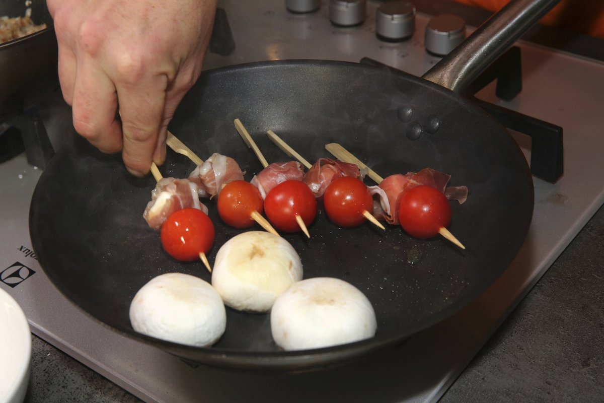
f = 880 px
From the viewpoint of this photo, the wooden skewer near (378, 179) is 50.0 centimeters away.
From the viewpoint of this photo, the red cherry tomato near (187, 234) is 45.5 centimeters away.
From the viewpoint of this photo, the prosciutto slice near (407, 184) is 47.8 centimeters away.
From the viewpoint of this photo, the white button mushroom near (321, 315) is 40.0 centimeters away.
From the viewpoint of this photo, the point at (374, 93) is 52.9 centimeters away.
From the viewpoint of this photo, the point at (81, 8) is 45.1 centimeters away.
